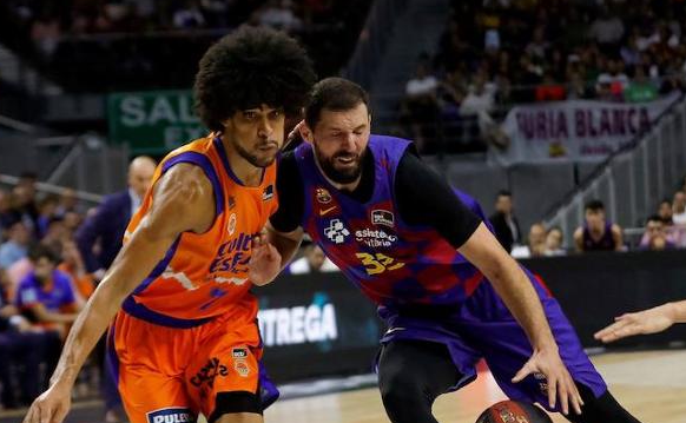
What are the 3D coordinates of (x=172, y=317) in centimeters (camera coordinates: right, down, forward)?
(-57, 36, 653)

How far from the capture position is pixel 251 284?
6.65m

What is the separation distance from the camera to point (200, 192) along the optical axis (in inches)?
236

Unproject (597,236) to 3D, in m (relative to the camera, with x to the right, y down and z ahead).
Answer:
(2.48, 0.24, 18.89)

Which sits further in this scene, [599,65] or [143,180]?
[599,65]

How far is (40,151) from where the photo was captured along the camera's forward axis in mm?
22871

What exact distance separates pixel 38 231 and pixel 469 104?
20.9 feet

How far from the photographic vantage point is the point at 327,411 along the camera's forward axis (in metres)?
14.5

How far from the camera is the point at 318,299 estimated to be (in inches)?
693

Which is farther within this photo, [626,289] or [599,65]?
[599,65]

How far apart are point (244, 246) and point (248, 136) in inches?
18.3

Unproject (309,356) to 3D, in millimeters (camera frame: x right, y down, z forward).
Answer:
(-301, 1301, 17414)

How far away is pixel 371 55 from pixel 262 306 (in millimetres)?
9211

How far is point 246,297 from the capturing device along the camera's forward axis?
6691 mm

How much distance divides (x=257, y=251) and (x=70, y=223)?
11.9 m

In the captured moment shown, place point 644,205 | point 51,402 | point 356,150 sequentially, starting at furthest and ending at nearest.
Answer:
point 644,205 → point 356,150 → point 51,402

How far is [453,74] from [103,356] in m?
9.03

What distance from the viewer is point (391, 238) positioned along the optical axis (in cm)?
633

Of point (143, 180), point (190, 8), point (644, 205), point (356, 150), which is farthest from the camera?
point (190, 8)

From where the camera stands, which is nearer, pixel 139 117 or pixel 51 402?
pixel 51 402

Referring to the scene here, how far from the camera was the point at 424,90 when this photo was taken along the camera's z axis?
79.4ft

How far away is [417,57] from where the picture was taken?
2582 cm

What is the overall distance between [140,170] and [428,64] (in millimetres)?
13818
